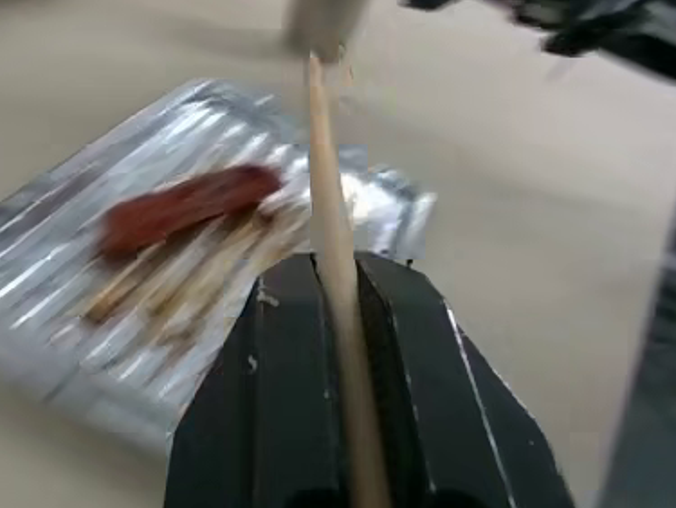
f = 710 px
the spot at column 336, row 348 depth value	0.078 m
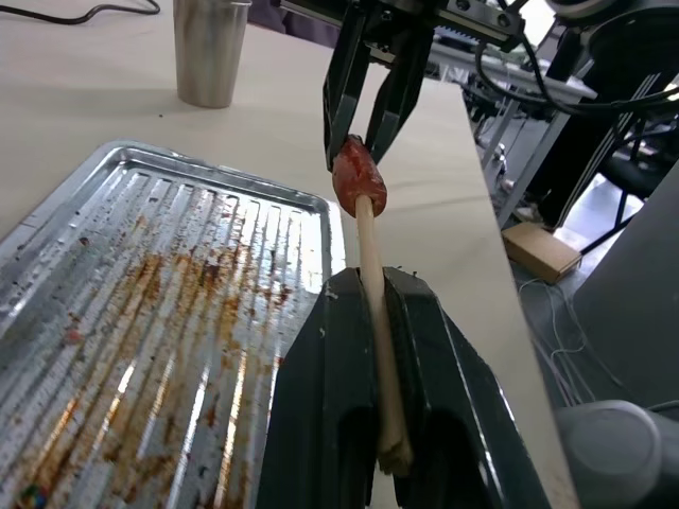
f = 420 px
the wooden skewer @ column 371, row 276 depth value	0.093 m
